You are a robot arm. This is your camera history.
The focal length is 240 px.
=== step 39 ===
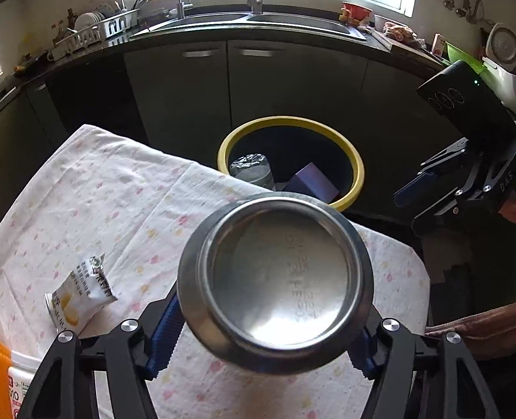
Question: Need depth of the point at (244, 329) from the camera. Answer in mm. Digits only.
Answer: 65

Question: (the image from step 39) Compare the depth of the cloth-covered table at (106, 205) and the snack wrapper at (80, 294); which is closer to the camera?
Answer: snack wrapper

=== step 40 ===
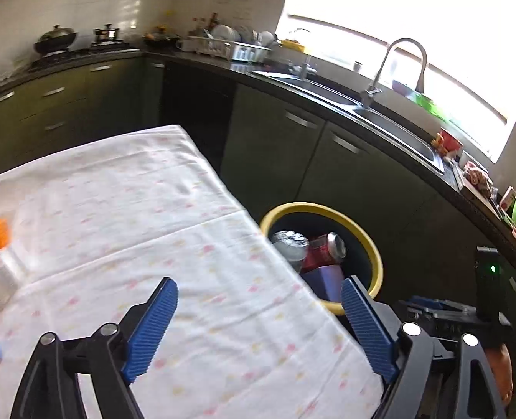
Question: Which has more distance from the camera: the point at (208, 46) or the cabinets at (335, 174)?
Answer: point at (208, 46)

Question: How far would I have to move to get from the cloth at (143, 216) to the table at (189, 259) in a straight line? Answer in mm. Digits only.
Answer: 88

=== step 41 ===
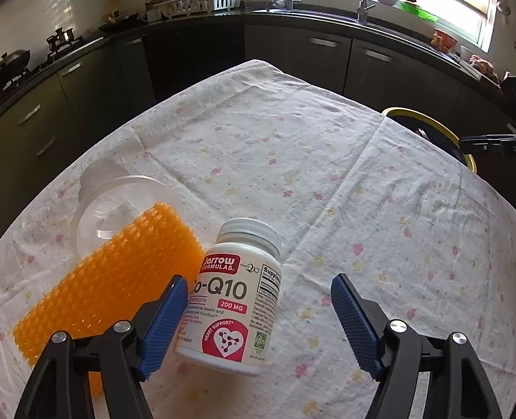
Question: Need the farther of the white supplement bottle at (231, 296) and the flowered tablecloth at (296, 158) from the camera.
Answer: flowered tablecloth

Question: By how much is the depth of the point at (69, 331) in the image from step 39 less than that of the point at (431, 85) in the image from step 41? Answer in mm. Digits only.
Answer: 477

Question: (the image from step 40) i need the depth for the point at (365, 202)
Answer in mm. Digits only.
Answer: 701

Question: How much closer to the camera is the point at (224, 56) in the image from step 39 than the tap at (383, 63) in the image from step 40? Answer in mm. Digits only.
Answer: 178

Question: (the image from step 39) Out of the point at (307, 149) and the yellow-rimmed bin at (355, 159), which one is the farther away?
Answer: point at (307, 149)

